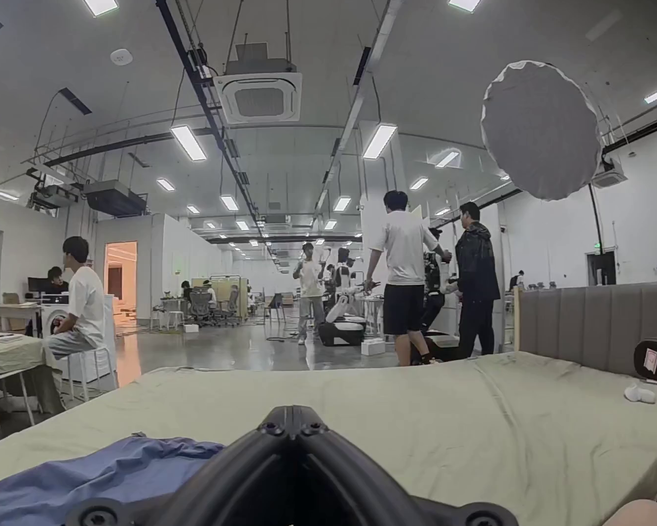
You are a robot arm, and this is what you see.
### What's the z-distance of point (366, 428) from the camera? A rough figure will do. Tell me briefly.
Somewhere near 0.6 m.

### How much more distant than point (406, 297) is point (434, 307)? A rough figure will do. Tell me briefly.
Close to 0.5 m.

### Based on this photo, what's the distance between point (258, 354) and point (56, 241)? A rough figure will do. Tell me briefly.
Just about 6.6 m.

### I want the depth gap: how far behind point (531, 299) is point (404, 268)? A rough figure will do. Tell me briefly.
by 1.1 m

### How far does point (434, 307) sit from point (531, 299)? A rough figure will do. Tell me briefly.
The distance is about 1.6 m.

### camera to point (56, 241) longer than camera to point (258, 354)?
Yes.

